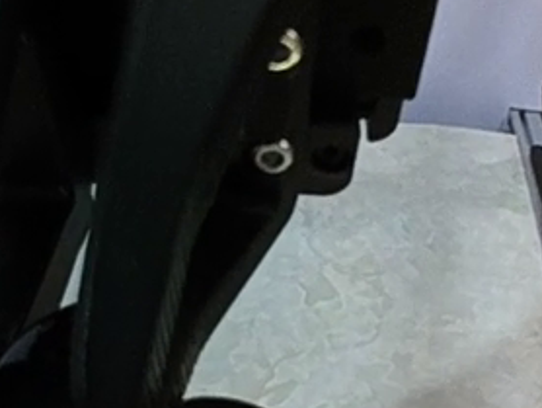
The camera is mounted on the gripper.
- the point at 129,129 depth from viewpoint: 66 mm.
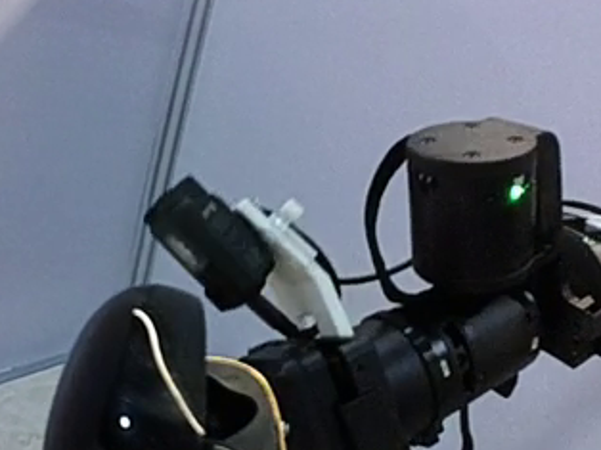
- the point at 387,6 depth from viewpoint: 867 mm.
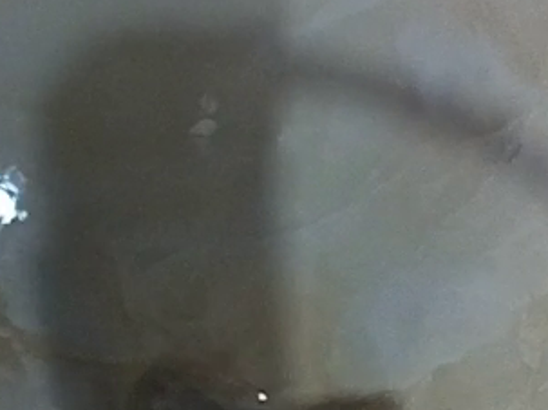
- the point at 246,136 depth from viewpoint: 72 mm.
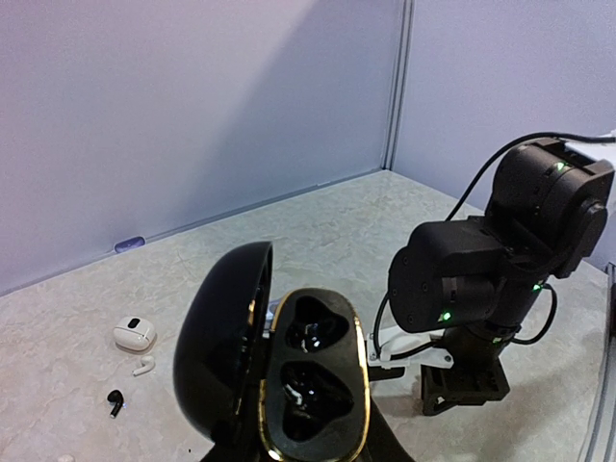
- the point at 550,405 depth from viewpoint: 289 mm.
